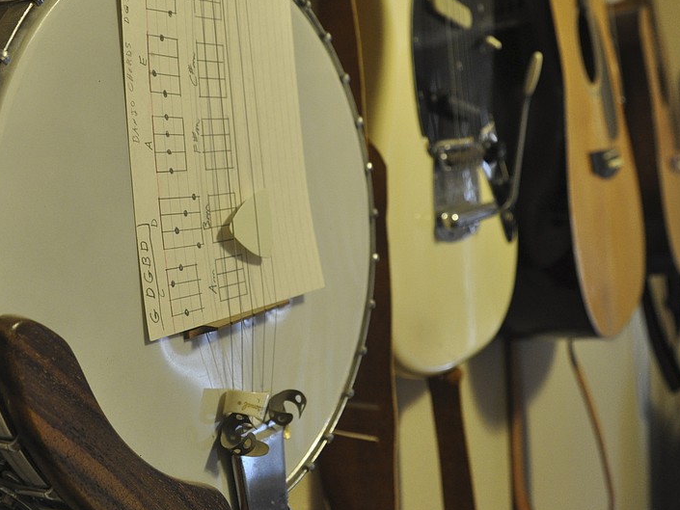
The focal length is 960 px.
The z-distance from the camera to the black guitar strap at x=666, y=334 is 1290 millimetres.
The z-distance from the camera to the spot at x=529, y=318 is 885 millimetres.
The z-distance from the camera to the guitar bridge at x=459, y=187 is 760 millimetres.
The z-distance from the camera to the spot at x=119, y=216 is 497 millimetres.
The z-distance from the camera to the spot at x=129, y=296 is 497 millimetres.
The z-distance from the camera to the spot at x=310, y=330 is 583 millimetres.
